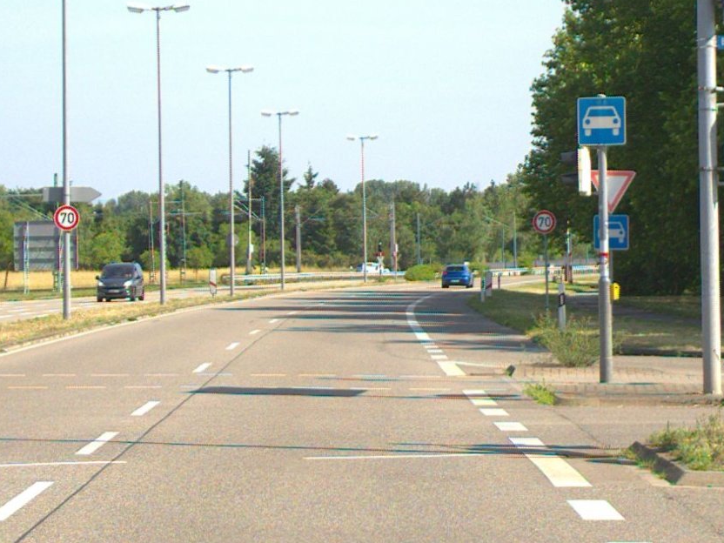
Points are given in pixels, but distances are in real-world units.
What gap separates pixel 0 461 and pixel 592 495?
16.5 feet

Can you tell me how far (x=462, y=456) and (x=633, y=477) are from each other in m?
2.40

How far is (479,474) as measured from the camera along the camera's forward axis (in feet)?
70.0

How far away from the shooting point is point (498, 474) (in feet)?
70.2

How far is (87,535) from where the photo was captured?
54.1 feet

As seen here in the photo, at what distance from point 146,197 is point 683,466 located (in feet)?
165

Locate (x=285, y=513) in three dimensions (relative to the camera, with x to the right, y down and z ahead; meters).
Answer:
(-0.46, 1.47, 18.16)

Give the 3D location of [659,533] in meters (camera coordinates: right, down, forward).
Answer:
(1.70, 1.49, 17.07)

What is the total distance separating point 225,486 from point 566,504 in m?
2.46

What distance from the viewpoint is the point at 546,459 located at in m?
23.0

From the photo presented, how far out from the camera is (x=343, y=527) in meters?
17.3

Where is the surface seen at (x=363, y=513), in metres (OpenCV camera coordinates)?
(0.01, 1.47, 18.20)

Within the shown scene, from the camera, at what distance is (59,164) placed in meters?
71.7

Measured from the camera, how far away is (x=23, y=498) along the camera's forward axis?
19.1 m

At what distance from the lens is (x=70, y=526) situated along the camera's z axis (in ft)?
56.1

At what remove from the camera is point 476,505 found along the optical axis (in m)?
19.0

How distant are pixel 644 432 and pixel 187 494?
8.18 m
